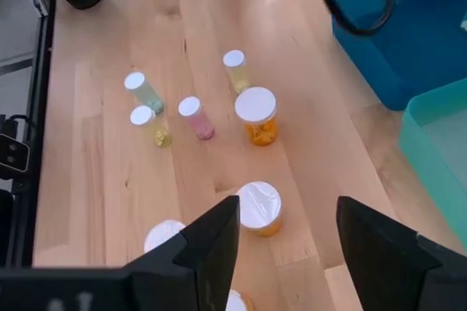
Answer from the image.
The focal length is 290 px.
Operator: the white cap @ [255, 104], width
In inches, please. No need to be exact.
Robot: 2 inches
